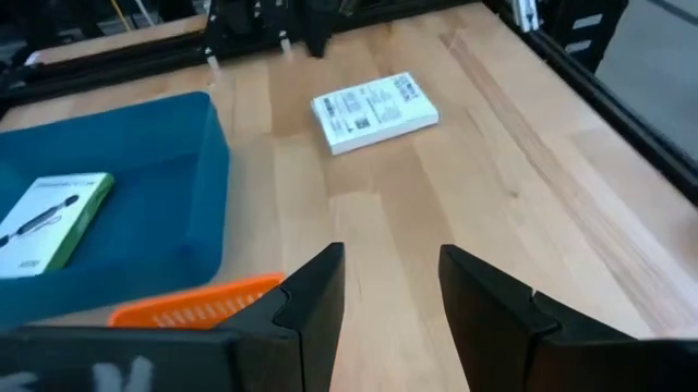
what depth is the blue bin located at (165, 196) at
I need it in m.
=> Approximately 0.356 m
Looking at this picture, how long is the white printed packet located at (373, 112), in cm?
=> Approximately 11.6 cm
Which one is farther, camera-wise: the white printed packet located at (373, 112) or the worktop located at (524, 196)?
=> The white printed packet
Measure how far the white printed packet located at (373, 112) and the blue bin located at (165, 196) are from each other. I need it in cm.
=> Approximately 23.0 cm
